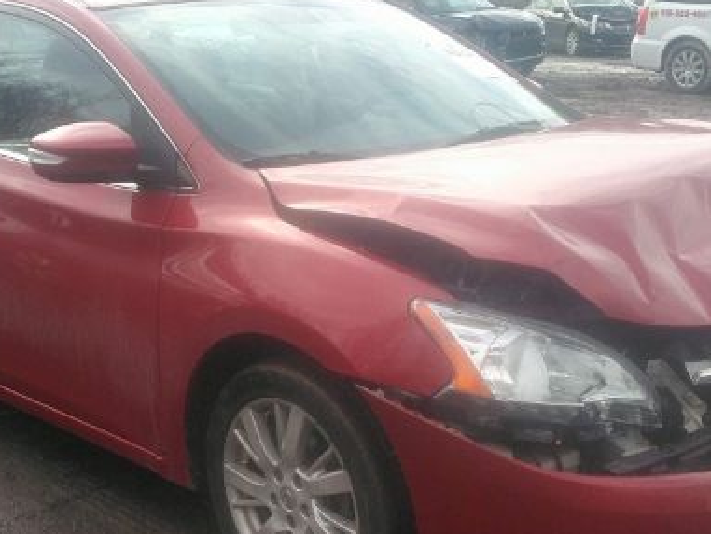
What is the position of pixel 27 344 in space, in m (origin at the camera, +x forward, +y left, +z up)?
(3.85, 1.06, -0.25)

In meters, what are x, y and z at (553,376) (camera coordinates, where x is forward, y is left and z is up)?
(2.61, -0.43, -0.24)

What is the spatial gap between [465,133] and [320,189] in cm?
84

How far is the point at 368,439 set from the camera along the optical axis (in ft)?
9.16

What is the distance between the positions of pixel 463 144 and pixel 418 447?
126 centimetres

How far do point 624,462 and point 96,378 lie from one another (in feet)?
5.63

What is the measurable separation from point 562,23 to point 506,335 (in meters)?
22.9

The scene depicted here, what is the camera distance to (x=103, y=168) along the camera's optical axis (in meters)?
3.30

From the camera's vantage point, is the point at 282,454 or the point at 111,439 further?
the point at 111,439

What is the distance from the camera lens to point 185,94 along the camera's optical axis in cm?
352

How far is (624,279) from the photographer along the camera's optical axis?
8.85 ft

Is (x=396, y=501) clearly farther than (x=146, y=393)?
No

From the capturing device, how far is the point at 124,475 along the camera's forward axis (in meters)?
4.16

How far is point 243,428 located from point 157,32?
134 centimetres

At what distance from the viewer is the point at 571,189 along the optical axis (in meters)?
2.96

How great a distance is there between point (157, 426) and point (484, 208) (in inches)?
47.5

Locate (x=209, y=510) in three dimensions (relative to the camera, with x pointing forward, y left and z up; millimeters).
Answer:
(3913, 480, -803)

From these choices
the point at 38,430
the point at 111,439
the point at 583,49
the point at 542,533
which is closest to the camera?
the point at 542,533

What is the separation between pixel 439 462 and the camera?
266 cm

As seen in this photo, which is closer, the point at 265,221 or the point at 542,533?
the point at 542,533

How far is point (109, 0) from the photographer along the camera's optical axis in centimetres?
395

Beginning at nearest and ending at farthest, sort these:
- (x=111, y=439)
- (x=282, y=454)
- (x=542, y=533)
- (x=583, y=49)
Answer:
(x=542, y=533), (x=282, y=454), (x=111, y=439), (x=583, y=49)

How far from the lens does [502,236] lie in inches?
108
